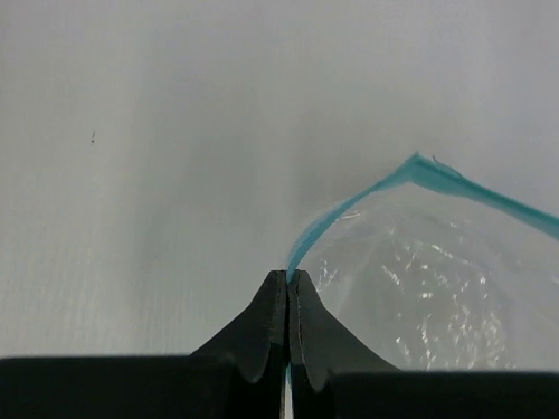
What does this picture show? A dark two-fingered gripper is at the blue-green edge of a clear plastic bag, in front of a plain pale grey surface.
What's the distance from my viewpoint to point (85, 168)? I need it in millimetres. Approx. 219 millimeters.
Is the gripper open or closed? Closed, or nearly so
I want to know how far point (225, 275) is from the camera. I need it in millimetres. Approx. 232 millimeters.
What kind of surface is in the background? It is a plain, smooth, light grey surface with a small dark mark on it.
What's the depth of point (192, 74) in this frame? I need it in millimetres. Approx. 237 millimeters.
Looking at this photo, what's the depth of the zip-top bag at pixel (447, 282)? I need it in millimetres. Approx. 254 millimeters.
